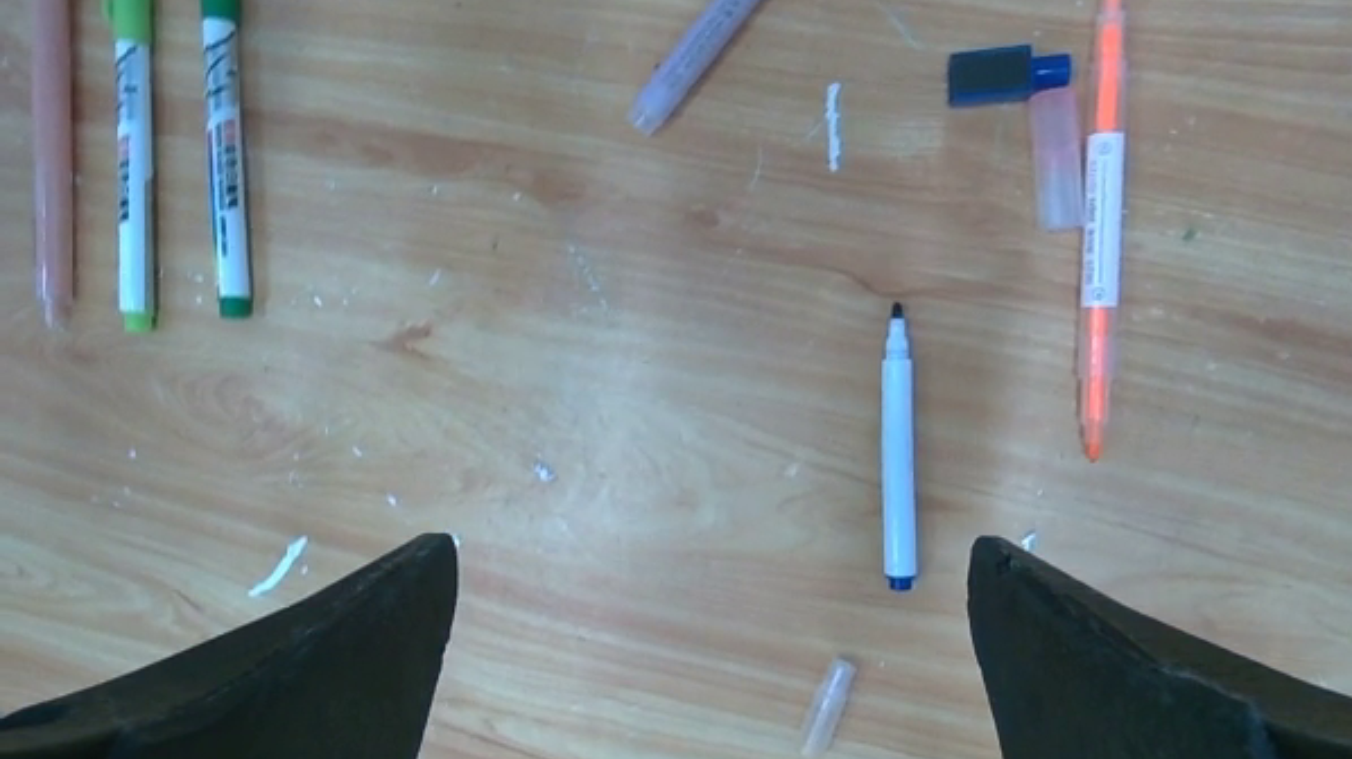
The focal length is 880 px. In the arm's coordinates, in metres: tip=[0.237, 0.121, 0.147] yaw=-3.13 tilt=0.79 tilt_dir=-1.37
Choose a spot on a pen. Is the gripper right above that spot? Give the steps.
Pen: at (1108, 141)
Going straight down, the gripper lands at: (773, 463)
Error right in the image ≈ 0.095 m
Error up in the image ≈ 0.096 m
Image right, in the arm's axes = (cos(yaw), sin(yaw)) = (cos(-3.13), sin(-3.13)) = (-1.000, -0.012)
Image up, in the arm's axes = (-sin(yaw), cos(yaw)) = (0.012, -1.000)
Move = error right × image right + error up × image up = 0.095 × (-1.000, -0.012) + 0.096 × (0.012, -1.000) = (-0.094, -0.097) m
Target = tip + move = (0.237, 0.121) + (-0.094, -0.097) = (0.143, 0.024) m
Length of the move = √((-0.094)² + (-0.097)²) = 0.135 m
Lined up (within 0.02 m)? 0.135 ≥ 0.02, so no
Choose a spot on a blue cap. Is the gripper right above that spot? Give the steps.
Blue cap: at (1007, 73)
Going straight down, the gripper lands at: (773, 463)
Error right in the image ≈ 0.066 m
Error up in the image ≈ 0.114 m
Image right, in the arm's axes = (cos(yaw), sin(yaw)) = (cos(-3.13), sin(-3.13)) = (-1.000, -0.012)
Image up, in the arm's axes = (-sin(yaw), cos(yaw)) = (0.012, -1.000)
Move = error right × image right + error up × image up = 0.066 × (-1.000, -0.012) + 0.114 × (0.012, -1.000) = (-0.065, -0.115) m
Target = tip + move = (0.237, 0.121) + (-0.065, -0.115) = (0.172, 0.006) m
Length of the move = √((-0.065)² + (-0.115)²) = 0.132 m
Lined up (within 0.02 m)? 0.132 ≥ 0.02, so no
